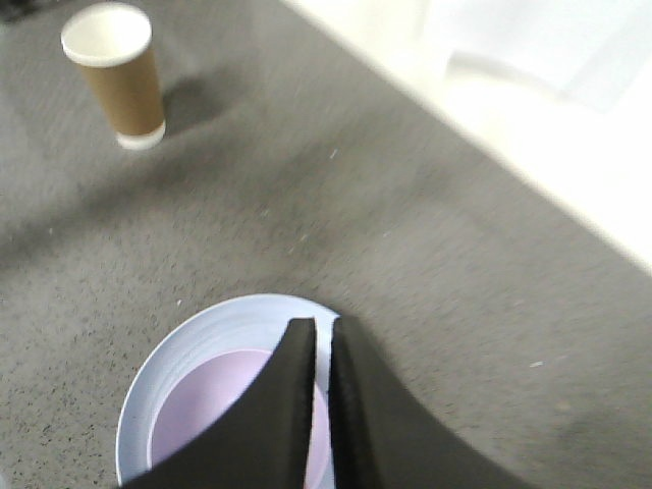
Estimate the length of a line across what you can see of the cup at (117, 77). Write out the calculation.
Physical span: about 7.2 cm
Edges: (93, 92), (153, 56)
Apparent span = sqrt((153 - 93)^2 + (92 - 56)^2) = 70 px
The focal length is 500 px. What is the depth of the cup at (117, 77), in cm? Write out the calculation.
Depth = focal length * physical span / apparent span = 500 * 7.2 / 70 = 51.4 cm
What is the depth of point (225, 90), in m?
0.663
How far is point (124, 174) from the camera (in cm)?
57.3
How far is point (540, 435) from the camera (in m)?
0.428
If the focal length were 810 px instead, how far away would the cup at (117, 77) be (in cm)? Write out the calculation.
Depth = focal length * physical span / apparent span = 810 * 7.2 / 70 = 83.3 cm
